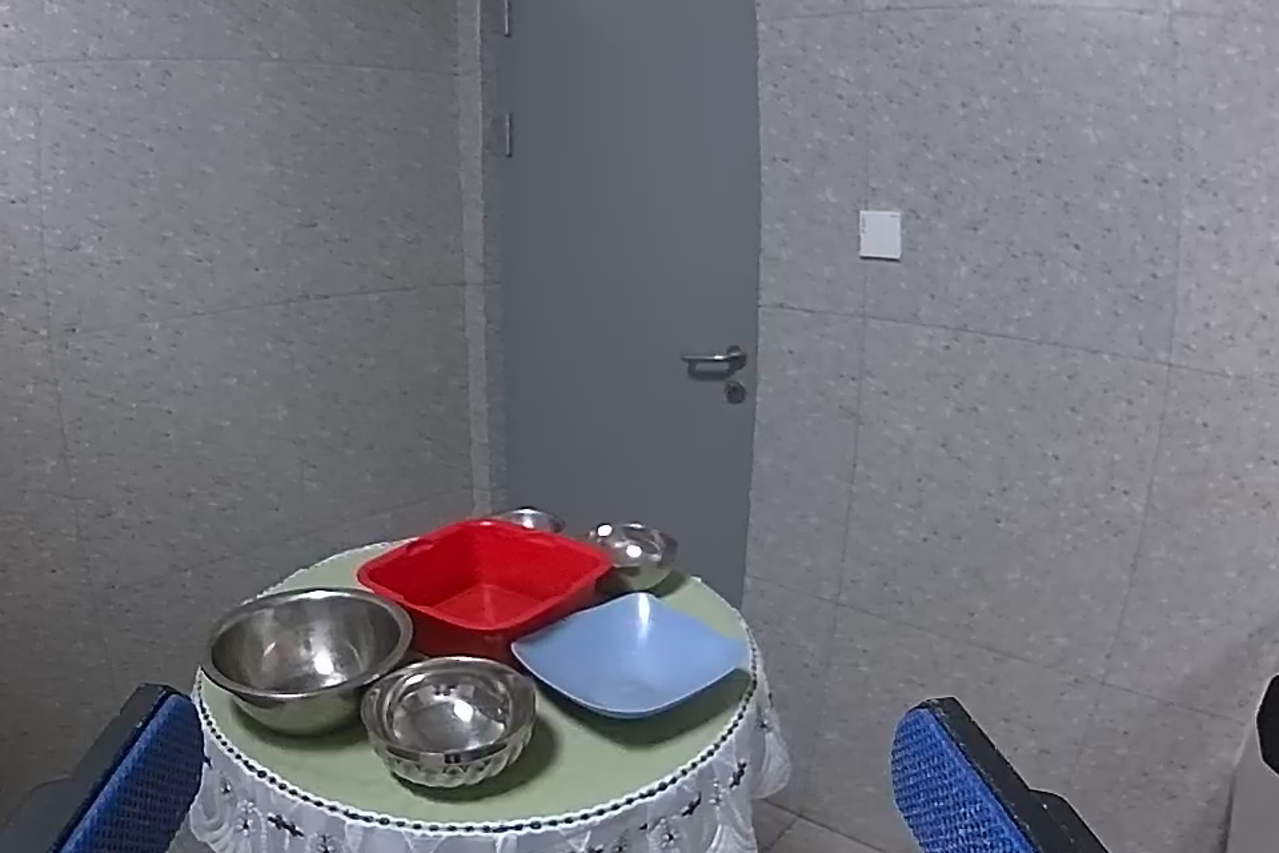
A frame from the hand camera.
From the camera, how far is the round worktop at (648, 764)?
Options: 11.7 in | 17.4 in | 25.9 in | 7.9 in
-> 25.9 in
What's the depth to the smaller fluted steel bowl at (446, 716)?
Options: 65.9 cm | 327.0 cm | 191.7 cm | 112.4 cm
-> 65.9 cm
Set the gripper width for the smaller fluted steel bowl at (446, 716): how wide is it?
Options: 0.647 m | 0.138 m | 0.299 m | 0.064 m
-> 0.138 m
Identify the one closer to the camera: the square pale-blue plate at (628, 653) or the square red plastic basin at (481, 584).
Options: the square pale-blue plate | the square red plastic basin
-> the square pale-blue plate
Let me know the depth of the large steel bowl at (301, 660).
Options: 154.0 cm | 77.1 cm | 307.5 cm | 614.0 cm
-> 77.1 cm
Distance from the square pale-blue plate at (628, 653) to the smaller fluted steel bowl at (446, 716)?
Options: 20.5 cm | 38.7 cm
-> 20.5 cm
